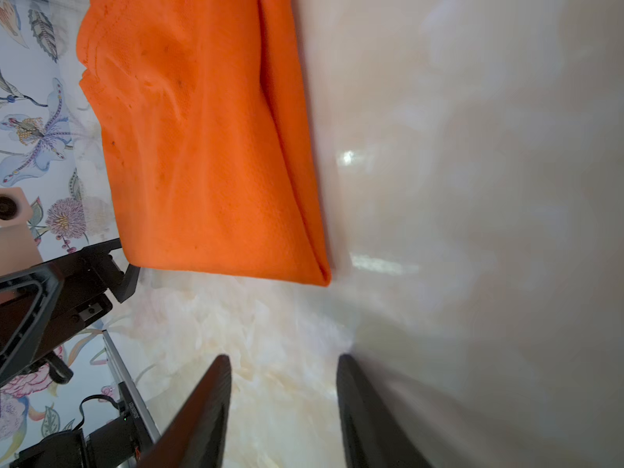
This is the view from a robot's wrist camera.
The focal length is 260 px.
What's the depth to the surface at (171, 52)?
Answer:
114 mm
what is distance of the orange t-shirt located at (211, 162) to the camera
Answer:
102 mm
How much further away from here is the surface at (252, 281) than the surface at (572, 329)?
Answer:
73 mm
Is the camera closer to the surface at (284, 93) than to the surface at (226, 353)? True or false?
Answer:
true
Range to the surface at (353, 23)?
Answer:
77 mm
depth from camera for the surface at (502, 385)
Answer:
70 mm
